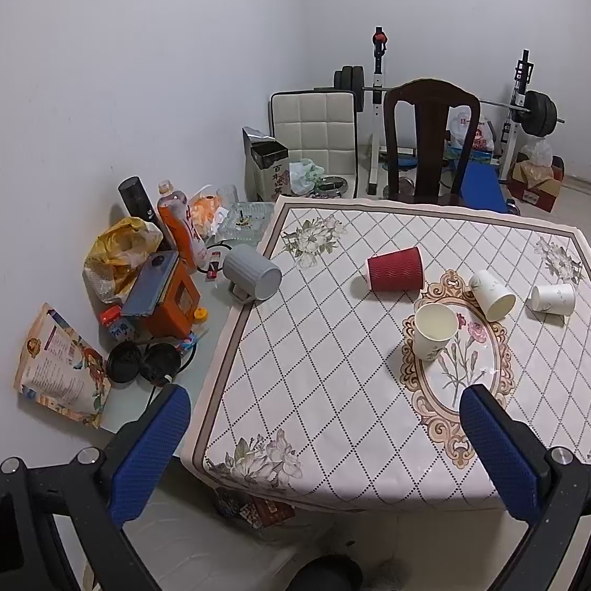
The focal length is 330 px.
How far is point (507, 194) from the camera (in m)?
2.032
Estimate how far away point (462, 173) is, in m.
1.320
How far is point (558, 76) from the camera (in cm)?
154.4
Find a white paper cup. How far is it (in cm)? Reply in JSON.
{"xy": [434, 319], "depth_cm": 50.3}
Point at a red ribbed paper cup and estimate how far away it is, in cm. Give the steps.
Position in the image: (396, 271)
Edges: (366, 280), (422, 266)
Apparent span = sqrt((422 - 366)^2 + (280 - 266)^2) = 58 px
Real span ≈ 10.9 cm
Distance = focal length * real span / apparent span = 330 * 10.9 / 58 = 62.0 cm
